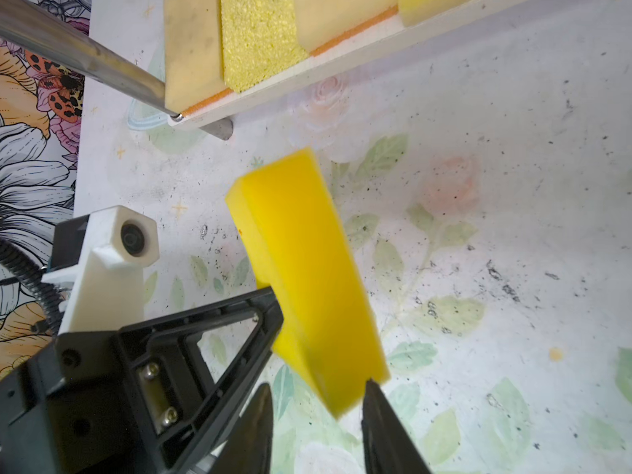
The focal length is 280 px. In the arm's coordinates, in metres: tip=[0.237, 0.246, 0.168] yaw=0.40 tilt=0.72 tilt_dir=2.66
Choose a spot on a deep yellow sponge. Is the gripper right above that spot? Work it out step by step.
Deep yellow sponge: pixel (278, 201)
Where the gripper would land: (339, 376)
Offset right in the picture ~ -0.018 m
Offset up in the picture ~ 0.063 m
Picture right, in the arm's axes = (cos(yaw), sin(yaw)) = (cos(0.40), sin(0.40)) = (0.921, 0.389)
Picture up, in the arm's axes = (-sin(yaw), cos(yaw)) = (-0.389, 0.921)
Move = offset right * picture right + offset up * picture up = -0.018 * (0.921, 0.389) + 0.063 * (-0.389, 0.921) = (-0.041, 0.051) m
Goal = tip + move = (0.237, 0.246) + (-0.041, 0.051) = (0.196, 0.297) m
Length of the move = sqrt((-0.041)**2 + 0.051**2) = 0.065 m
Lined up (within 0.02 m)? 0.065 >= 0.02, so no
